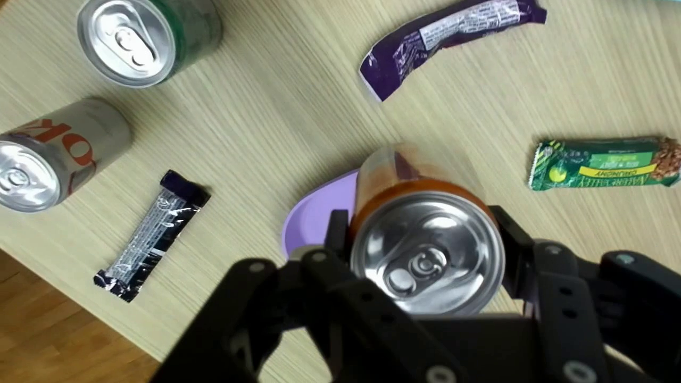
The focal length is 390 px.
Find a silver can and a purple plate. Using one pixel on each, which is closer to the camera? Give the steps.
Silver can: at (62, 147), depth ≈ 26.8 cm
Purple plate: at (332, 197), depth ≈ 38.2 cm
Compare the depths: 26.8 < 38.2
Answer: silver can
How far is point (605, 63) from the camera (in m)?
0.33
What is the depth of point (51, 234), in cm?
40.3
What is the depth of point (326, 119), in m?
0.35
